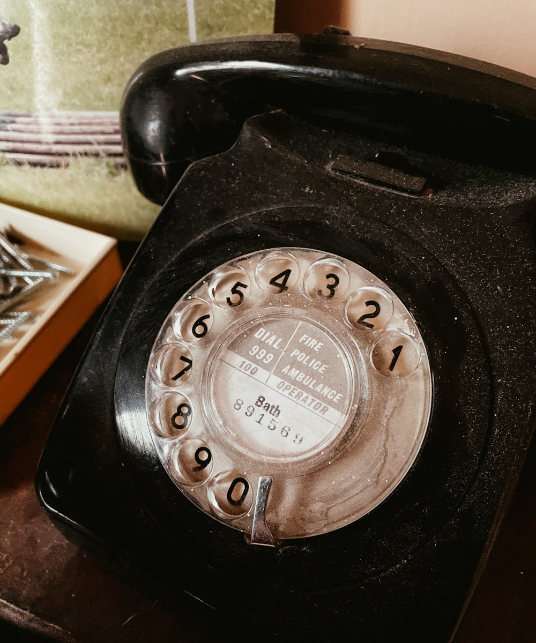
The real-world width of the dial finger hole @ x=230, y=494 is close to 0.5in.
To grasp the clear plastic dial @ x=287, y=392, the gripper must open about 3.0in.
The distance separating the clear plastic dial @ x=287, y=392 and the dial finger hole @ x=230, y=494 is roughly 1.2in.
